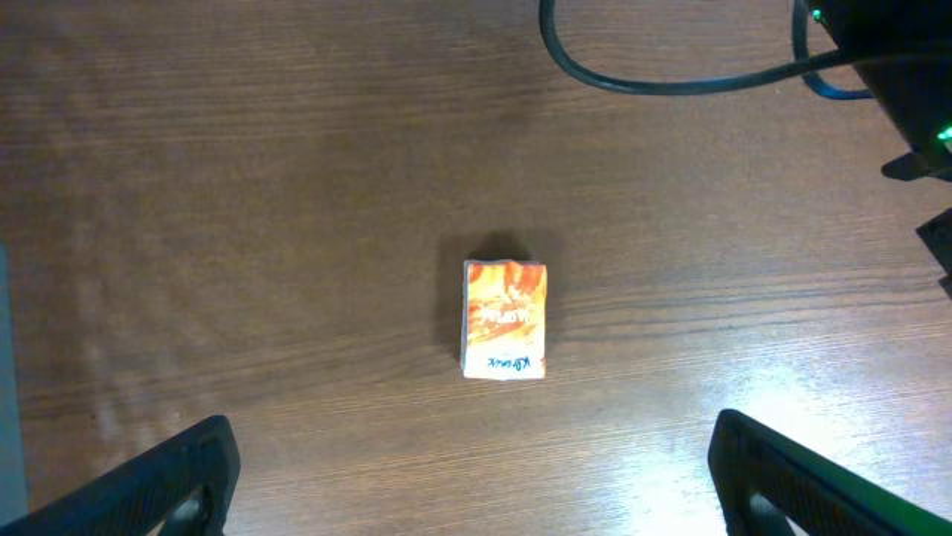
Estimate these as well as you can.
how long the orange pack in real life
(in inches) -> 3.0 in.
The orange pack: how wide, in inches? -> 2.0 in.
